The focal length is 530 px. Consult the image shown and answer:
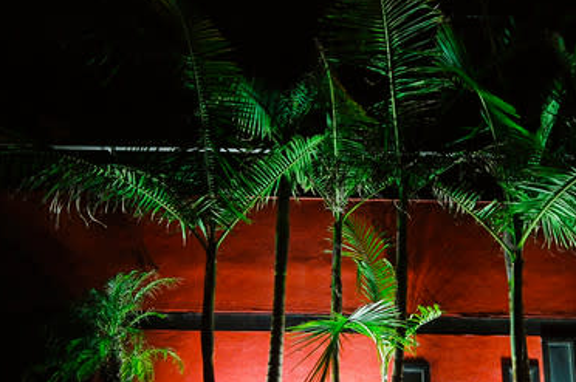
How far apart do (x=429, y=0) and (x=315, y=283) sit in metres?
2.97

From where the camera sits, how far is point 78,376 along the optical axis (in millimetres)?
4504

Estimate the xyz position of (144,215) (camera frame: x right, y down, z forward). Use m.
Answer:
(-1.52, 0.29, 6.06)

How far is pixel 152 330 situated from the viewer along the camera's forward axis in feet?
18.5

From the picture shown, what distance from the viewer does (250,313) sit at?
5.64 m

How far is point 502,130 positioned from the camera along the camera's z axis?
432 centimetres

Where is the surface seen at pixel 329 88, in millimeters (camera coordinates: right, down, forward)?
(340, -799, 4414)

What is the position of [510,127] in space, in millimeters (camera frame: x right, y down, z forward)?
(1783, -519, 4208)

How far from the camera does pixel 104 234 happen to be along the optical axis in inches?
239

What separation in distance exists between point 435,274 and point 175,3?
11.6ft

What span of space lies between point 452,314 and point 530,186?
1930 millimetres

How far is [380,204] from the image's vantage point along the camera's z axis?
5966 millimetres

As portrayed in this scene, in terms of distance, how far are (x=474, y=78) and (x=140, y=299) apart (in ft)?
11.9

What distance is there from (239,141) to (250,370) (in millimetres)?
2340

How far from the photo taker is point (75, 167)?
15.2ft

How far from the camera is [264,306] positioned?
5674 mm

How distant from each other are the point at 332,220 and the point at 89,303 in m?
2.55

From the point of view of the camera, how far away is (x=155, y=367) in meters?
5.48

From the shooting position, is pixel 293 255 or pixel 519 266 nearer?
pixel 519 266

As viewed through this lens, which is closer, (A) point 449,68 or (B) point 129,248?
(A) point 449,68
